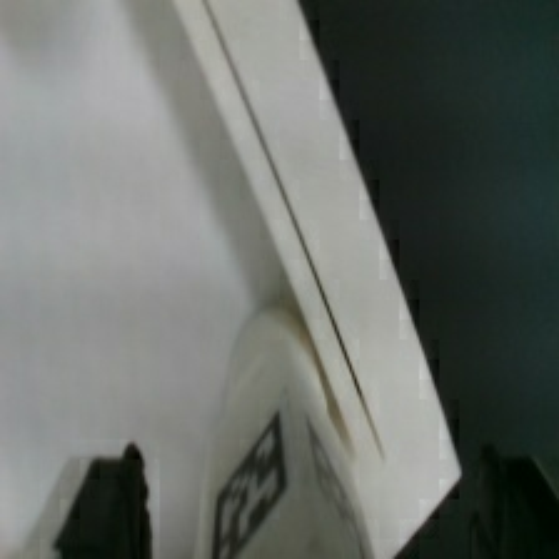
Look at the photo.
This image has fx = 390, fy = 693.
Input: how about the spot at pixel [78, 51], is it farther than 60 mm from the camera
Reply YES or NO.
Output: YES
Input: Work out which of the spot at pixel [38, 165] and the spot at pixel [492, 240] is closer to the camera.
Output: The spot at pixel [38, 165]
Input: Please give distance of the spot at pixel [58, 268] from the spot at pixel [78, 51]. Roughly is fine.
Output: 43 mm
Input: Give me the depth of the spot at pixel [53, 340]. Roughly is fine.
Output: 143 mm
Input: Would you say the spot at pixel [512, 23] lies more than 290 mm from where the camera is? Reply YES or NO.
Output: NO
